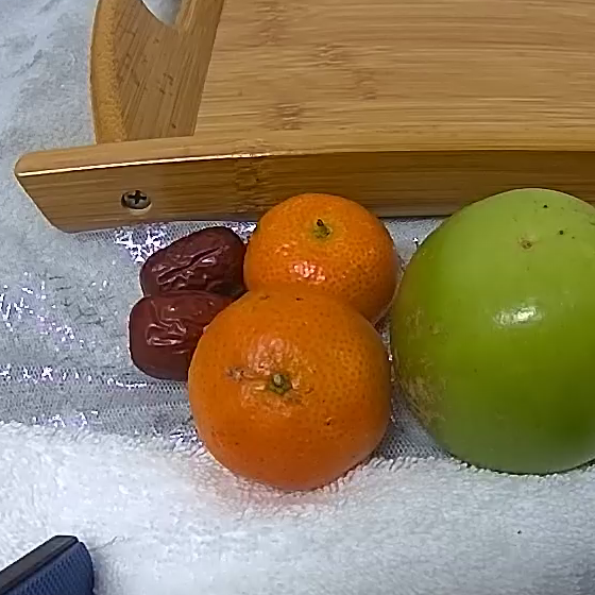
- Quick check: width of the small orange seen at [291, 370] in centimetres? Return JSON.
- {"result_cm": 3.9}
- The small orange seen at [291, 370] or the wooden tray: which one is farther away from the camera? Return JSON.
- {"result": "wooden tray"}
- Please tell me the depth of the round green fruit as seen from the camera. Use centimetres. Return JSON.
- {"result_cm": 14.2}
